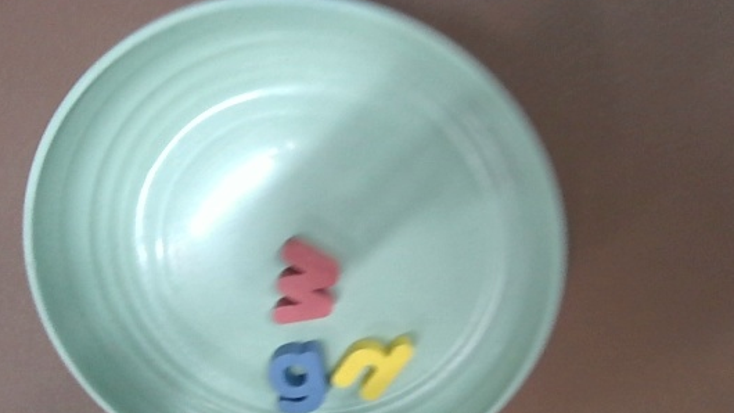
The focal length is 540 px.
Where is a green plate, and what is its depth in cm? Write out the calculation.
Pixel: (259, 119)
Endpoints: (52, 121), (539, 354)
Span in the image = sqrt((539 - 52)^2 + (354 - 121)^2) = 540 px
Actual span: about 19.7 cm
Depth = focal length * actual span / span in the image = 540 * 19.7 / 540 = 19.7 cm
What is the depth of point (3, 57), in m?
0.194
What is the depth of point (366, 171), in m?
0.209
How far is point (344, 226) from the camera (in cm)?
21.7
